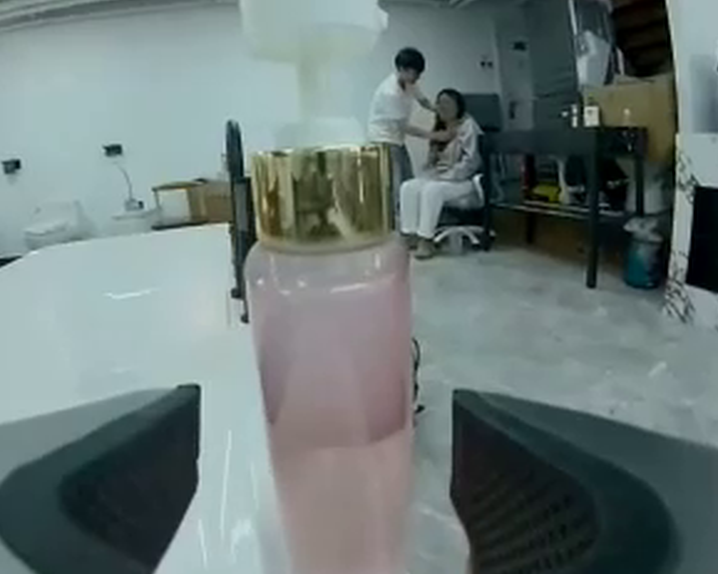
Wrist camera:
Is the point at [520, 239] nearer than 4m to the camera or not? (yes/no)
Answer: Yes.
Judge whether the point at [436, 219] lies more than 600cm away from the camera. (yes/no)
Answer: No.
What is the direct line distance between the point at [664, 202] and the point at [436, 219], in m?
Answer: 1.67m.
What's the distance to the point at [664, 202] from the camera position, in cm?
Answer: 223cm.
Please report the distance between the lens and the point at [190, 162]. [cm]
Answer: 354cm.
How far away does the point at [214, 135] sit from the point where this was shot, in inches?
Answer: 139in.
